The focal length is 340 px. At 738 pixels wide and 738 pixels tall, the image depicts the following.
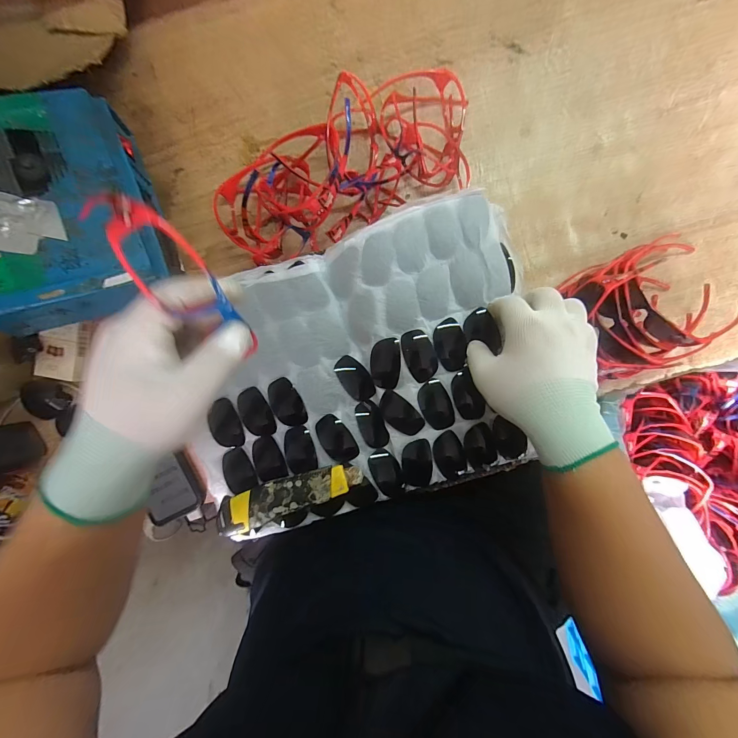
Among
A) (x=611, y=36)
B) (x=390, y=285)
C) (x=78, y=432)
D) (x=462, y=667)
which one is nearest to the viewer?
(x=78, y=432)

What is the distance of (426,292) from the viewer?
362 mm

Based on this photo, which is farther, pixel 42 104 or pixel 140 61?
pixel 140 61

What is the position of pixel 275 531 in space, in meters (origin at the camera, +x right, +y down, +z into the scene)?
(-0.103, 0.180, 0.380)

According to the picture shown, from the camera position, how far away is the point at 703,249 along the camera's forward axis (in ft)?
1.52

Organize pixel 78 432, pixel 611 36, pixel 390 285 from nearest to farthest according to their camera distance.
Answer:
pixel 78 432 < pixel 390 285 < pixel 611 36

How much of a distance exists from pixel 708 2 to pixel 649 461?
0.66m

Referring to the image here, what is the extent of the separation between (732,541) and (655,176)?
2.077 feet

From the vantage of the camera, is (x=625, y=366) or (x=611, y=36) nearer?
(x=625, y=366)

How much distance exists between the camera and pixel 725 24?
450mm

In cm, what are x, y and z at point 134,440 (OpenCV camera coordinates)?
(-14.0, 4.2, 20.5)

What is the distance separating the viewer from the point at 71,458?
8.17 inches

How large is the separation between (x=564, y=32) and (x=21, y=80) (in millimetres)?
704

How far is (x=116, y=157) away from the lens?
1.349ft

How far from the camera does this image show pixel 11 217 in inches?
14.66

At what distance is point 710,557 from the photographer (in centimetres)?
55.7

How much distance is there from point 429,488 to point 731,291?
486 millimetres

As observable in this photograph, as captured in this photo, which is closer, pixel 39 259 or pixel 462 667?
pixel 462 667

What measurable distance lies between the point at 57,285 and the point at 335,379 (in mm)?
326

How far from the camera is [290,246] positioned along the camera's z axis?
0.49 meters

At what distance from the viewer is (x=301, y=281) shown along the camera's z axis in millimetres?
367

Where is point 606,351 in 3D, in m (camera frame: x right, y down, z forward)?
(0.303, -0.022, 0.439)

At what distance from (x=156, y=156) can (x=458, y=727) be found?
2.272ft
